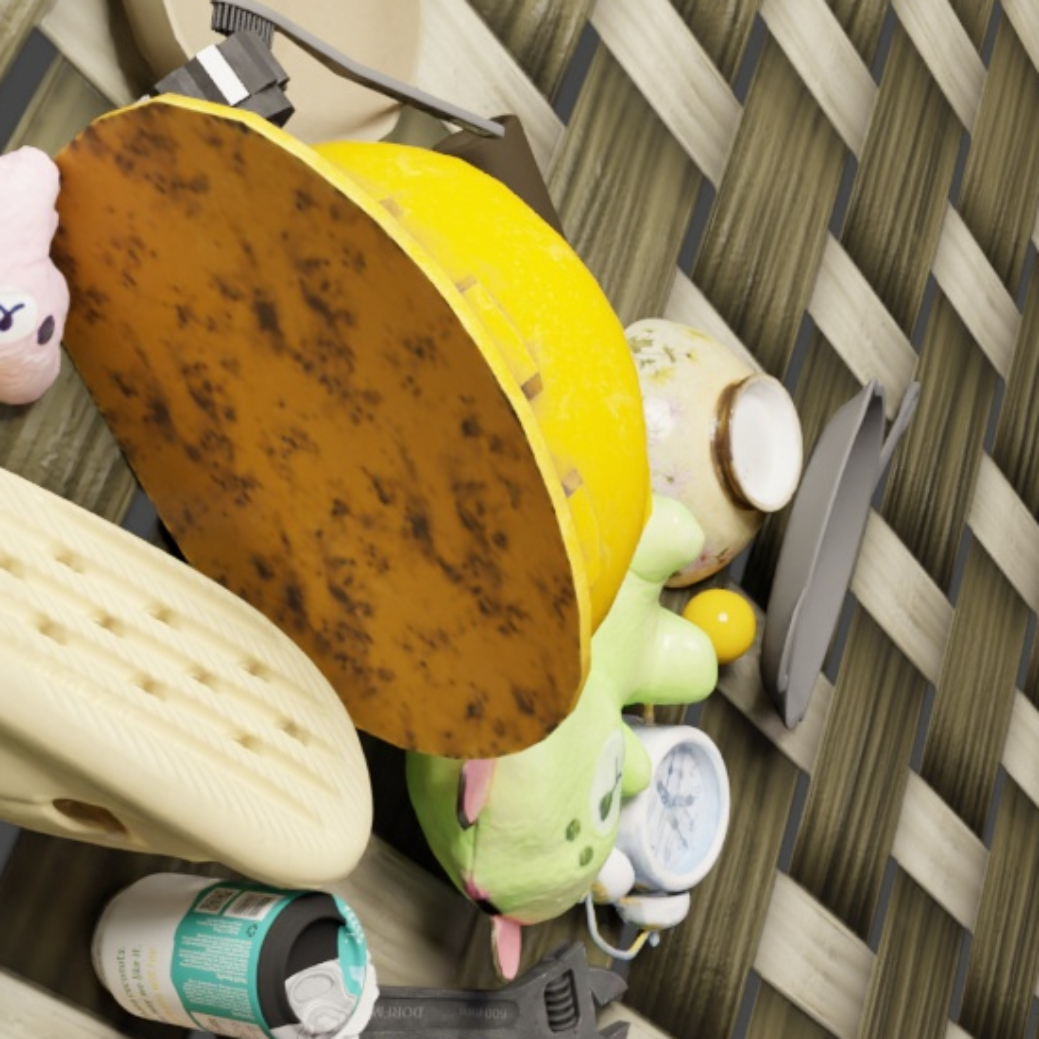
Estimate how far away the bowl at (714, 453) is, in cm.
91.1
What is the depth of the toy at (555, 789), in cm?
77.6
